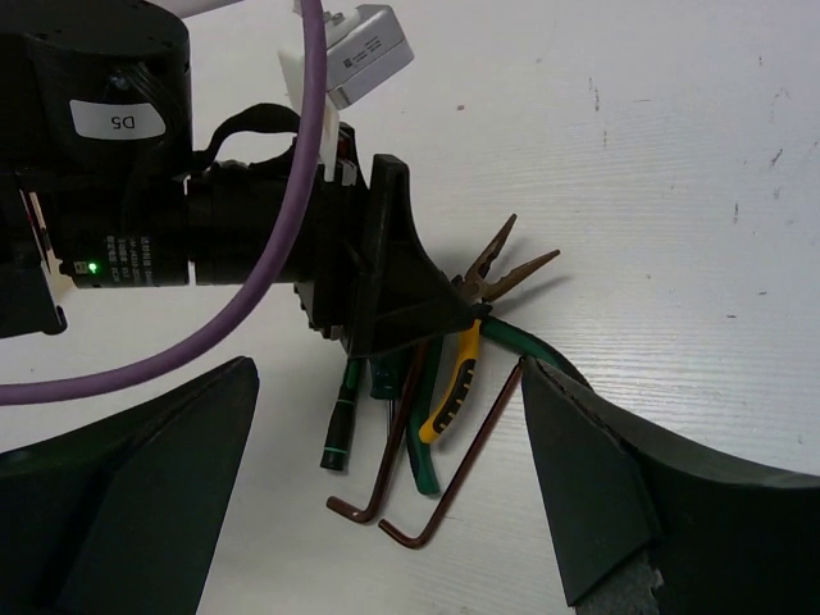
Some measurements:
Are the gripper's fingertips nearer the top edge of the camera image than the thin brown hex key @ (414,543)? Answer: yes
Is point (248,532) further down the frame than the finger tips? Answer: yes
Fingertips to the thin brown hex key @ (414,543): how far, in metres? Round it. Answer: 0.21 metres
